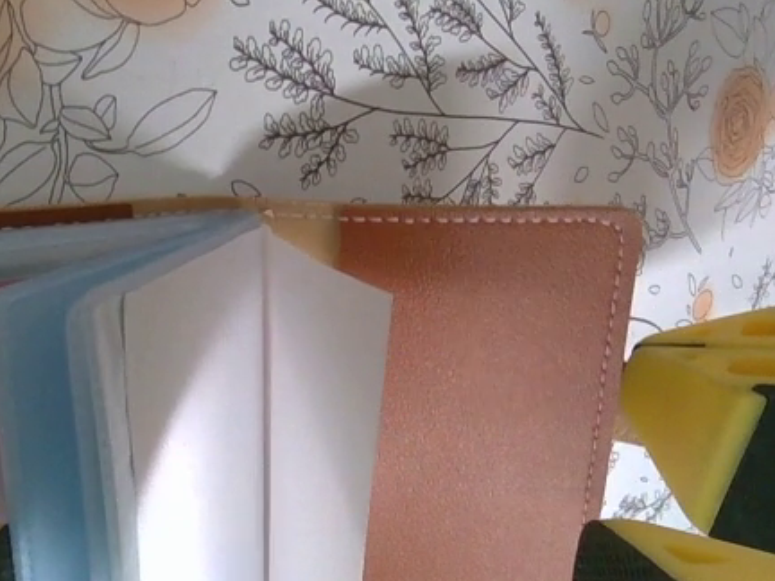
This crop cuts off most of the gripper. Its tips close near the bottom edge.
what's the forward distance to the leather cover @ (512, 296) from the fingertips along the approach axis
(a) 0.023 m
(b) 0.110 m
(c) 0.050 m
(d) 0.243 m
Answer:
c
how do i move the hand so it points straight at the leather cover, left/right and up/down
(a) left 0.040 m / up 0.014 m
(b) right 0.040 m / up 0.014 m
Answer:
b
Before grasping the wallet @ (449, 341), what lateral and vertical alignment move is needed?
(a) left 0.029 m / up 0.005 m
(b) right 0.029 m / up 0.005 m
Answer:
b
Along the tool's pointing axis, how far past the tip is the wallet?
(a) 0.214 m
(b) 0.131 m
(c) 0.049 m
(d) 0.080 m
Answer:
c
